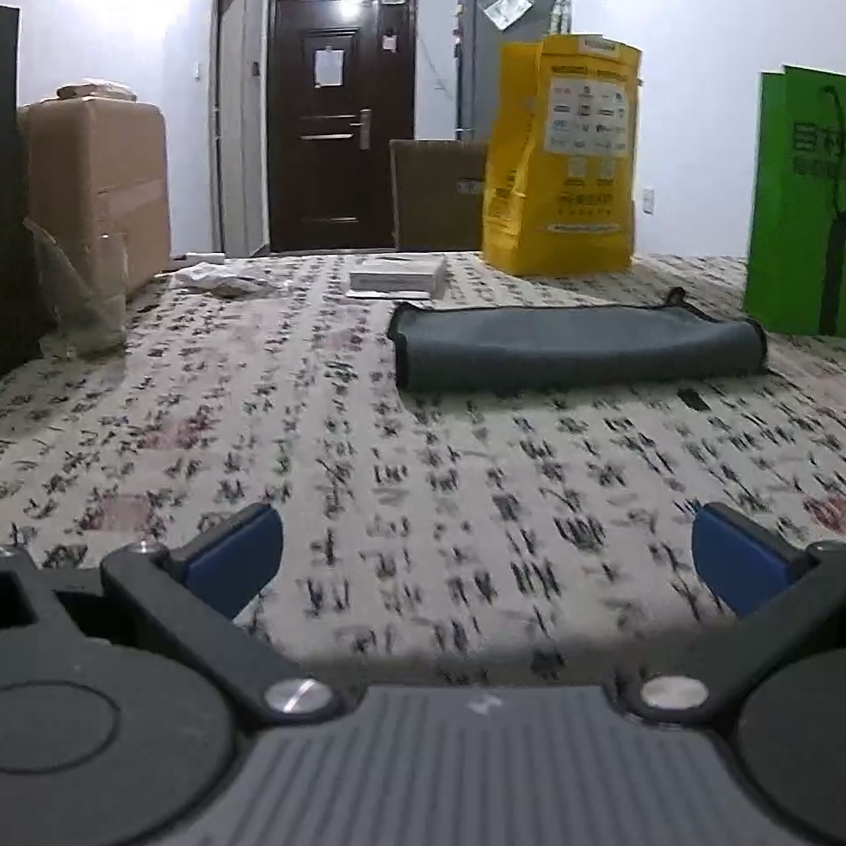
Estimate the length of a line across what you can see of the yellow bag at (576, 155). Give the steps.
Real span ~ 19.2 cm
Edge pixels: (489, 152), (634, 158)
Span in the image = sqrt((634 - 489)**2 + (158 - 152)**2) = 145 px
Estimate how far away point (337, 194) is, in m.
4.691
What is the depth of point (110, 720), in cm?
4.8
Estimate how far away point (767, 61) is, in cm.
137.0
